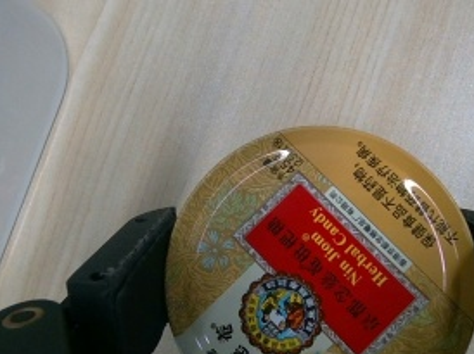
- Would you say the red label is wider than 1 in? Answer in JSON.
- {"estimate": false}
- how big is the red label lengthwise
I need it in inches. Answer in JSON.
- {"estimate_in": 1.4}
